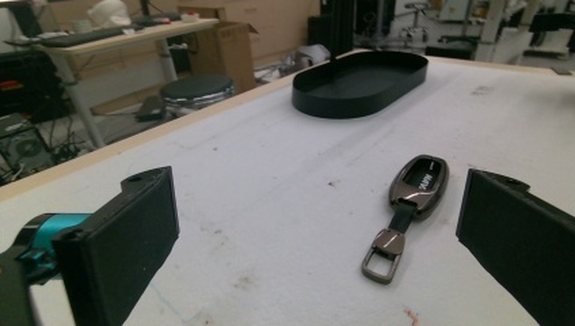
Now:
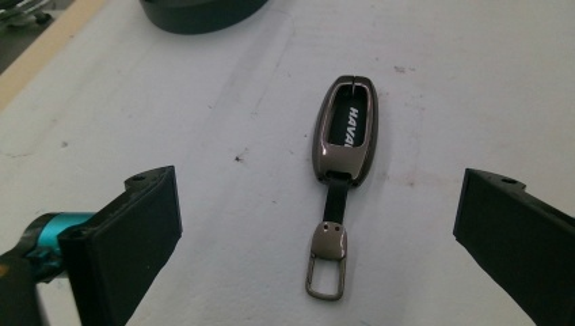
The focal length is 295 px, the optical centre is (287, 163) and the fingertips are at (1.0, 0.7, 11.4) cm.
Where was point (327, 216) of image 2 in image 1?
[392, 225]
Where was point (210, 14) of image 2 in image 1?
[336, 107]
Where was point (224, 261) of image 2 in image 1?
[301, 235]
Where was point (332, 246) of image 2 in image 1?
[391, 244]
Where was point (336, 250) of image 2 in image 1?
[394, 247]
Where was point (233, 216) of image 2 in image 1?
[317, 213]
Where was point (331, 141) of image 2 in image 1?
[406, 183]
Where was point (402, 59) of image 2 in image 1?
[475, 161]
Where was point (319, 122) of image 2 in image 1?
[399, 173]
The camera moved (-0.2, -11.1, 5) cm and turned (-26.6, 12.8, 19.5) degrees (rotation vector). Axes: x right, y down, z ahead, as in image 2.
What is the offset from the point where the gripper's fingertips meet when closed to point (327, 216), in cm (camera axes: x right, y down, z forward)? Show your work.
Match in image 1: (392, 225)
Lens distortion: small
Without the rotation = (392, 225) rotated by (26.6, -12.8, -19.5) degrees = (315, 61)
Disparity in y = 61 - 216 = -155 px
Pixels from centre = 61 - 163 = -102 px
Depth = (focal length · move down - pixels from centre · move ahead) / disparity = (295 · (-11.1) - (-102) · 5) / (-155) = (-3274.5 - (-510)) / (-155) = -2764.5 / (-155) = 17.8 cm
Right of the camera = (x - centre x) · depth / focal length = (327 - 287) · 17.8 / 295 = 2.4 cm
Down from the camera = (y - centre y) · depth / focal length = (216 - 163) · 17.8 / 295 = 3.2 cm
Offset = (right, down, depth) - fingertips = (2.4, 3.2, 17.8) - (1.0, 0.7, 11.4) = (1.4, 2.5, 6.4) cm
If I closed now, would that point be between the fingertips? no
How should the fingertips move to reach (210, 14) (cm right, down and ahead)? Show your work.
Match in image 1: (336, 107)
Lens distortion: small
Without the rotation = (336, 107) rotated by (26.6, -12.8, -19.5) degrees = (219, -64)
Disparity in y = -64 - 14 = -78 px
Pixels from centre = -64 - 163 = -227 px
Depth = (focal length · move down - pixels from centre · move ahead) / disparity = (295 · (-11.1) - (-227) · 5) / (-78) = (-3274.5 - (-1135)) / (-78) = -2139.5 / (-78) = 27.4 cm
Right of the camera = (x - centre x) · depth / focal length = (210 - 287) · 27.4 / 295 = -7.2 cm
Down from the camera = (y - centre y) · depth / focal length = (14 - 163) · 27.4 / 295 = -13.8 cm
Offset = (right, down, depth) - fingertips = (-7.2, -13.8, 27.4) - (1.0, 0.7, 11.4) = (-8.2, -14.5, 16.0) cm
If I closed now, would that point be between the fingertips? no
